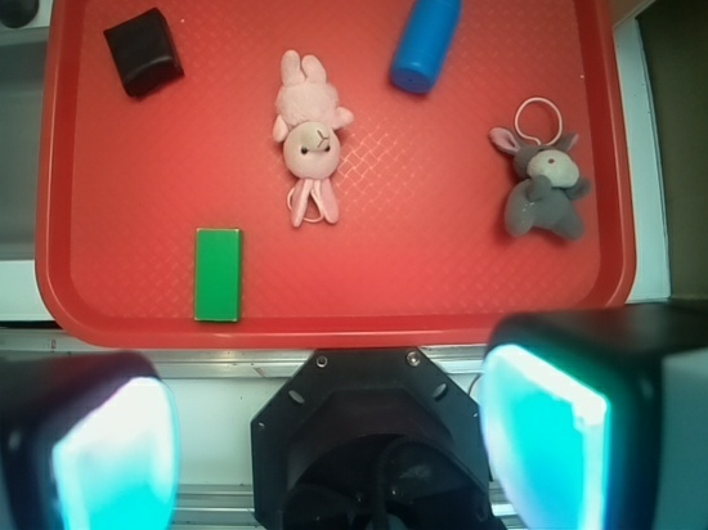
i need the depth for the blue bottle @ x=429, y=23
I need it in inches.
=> 11.3
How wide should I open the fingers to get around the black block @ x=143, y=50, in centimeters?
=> 4.4
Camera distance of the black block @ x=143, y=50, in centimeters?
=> 29.2
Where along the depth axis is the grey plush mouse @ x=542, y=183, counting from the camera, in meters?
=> 0.270
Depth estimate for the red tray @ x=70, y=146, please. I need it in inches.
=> 11.6
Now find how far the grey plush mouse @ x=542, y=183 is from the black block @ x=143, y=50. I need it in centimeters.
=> 28.6
